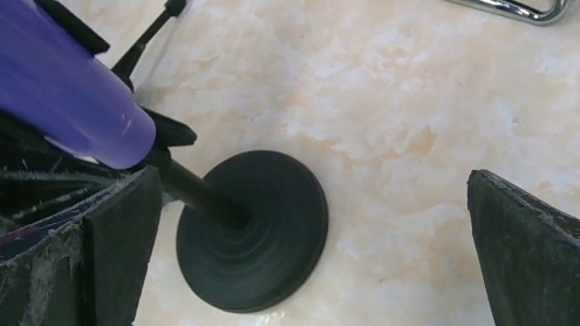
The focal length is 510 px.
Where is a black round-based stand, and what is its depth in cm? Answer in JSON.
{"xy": [248, 248], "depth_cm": 32.7}
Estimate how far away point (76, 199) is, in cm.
23.5
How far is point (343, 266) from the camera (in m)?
0.313
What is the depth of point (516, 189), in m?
0.125
